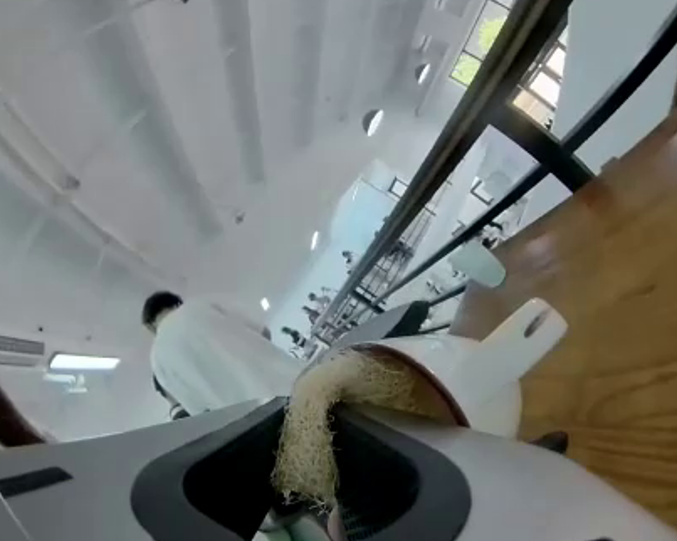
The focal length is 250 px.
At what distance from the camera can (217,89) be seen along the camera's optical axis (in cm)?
242.4

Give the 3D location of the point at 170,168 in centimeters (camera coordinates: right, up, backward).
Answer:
(-202.2, 125.8, -259.0)

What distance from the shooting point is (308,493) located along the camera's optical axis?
80 millimetres

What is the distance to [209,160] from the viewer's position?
299.6 centimetres

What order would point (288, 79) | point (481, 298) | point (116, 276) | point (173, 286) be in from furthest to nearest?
1. point (173, 286)
2. point (288, 79)
3. point (116, 276)
4. point (481, 298)

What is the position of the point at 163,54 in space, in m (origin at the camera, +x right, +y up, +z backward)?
(-1.618, 2.105, -1.663)

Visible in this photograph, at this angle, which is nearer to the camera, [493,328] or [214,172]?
[493,328]

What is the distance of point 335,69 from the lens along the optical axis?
11.953 feet

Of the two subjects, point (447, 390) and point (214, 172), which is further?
point (214, 172)

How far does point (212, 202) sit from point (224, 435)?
4.067 metres

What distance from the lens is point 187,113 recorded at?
7.576 ft

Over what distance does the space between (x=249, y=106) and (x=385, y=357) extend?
3851 mm

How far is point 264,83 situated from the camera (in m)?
2.861

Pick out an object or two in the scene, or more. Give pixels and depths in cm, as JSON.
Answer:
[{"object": "straw-coloured scrubber", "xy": [309, 456], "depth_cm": 8.4}]

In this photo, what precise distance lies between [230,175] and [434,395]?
13.340 ft

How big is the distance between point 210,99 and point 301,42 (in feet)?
5.154

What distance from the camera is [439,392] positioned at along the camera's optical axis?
0.095m

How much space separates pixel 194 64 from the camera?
6.524ft
